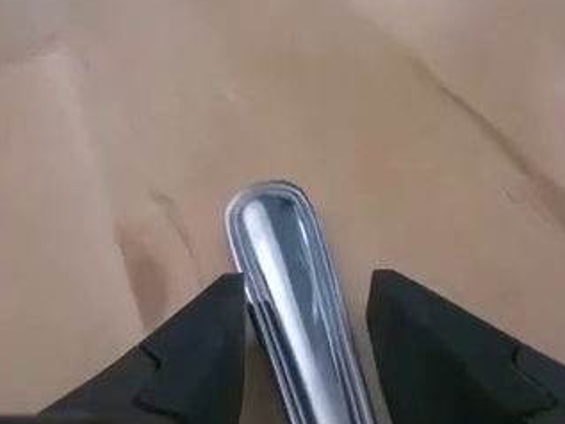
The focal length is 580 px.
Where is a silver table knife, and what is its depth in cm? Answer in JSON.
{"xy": [277, 239], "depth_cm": 11.0}
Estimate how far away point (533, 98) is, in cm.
12.1
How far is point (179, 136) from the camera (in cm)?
13.3
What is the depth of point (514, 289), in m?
0.092
